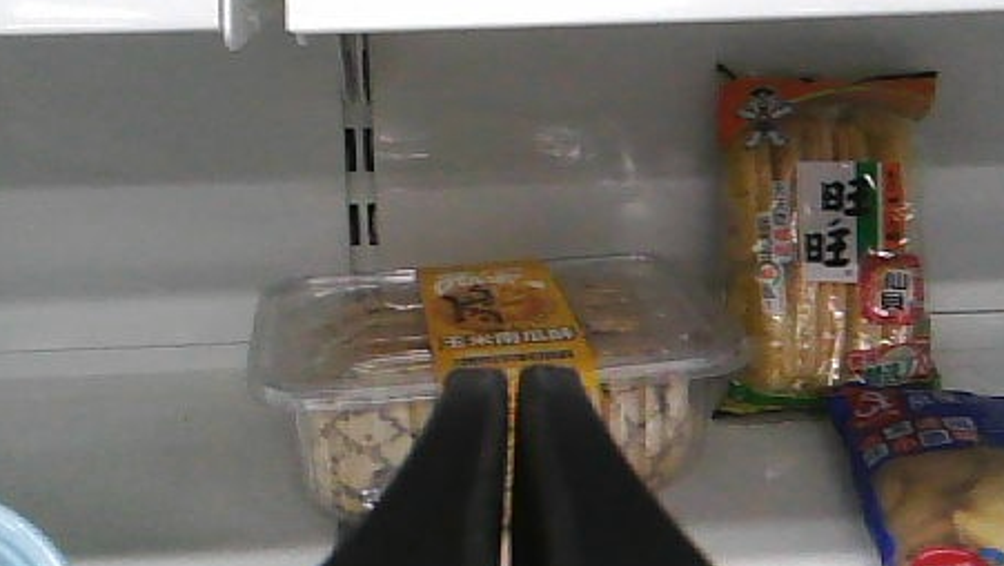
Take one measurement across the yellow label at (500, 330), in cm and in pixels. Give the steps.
True span ≈ 7.2 cm
Endpoints: (431, 336), (579, 325)
Span in pixels = √((579 − 431)² + (336 − 325)²) = 148 px
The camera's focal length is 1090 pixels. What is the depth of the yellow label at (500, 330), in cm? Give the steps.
Depth = focal length × true span ÷ span in pixels = 1090 × 7.2 ÷ 148 = 53.0 cm
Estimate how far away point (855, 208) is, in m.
0.626
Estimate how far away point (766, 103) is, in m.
0.638
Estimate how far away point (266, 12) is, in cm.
32.2
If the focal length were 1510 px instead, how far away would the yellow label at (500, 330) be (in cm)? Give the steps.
Depth = focal length × true span ÷ span in pixels = 1510 × 7.2 ÷ 148 = 73.5 cm
